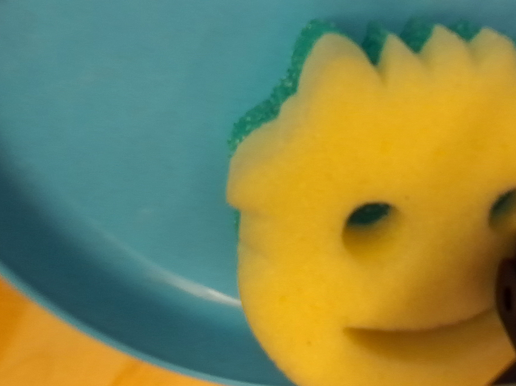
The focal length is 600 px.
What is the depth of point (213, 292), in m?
0.187
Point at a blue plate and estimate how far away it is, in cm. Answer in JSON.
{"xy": [67, 168], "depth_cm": 15.4}
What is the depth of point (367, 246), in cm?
14.8
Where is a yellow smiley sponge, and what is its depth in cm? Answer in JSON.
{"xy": [415, 247], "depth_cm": 14.5}
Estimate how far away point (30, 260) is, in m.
0.150
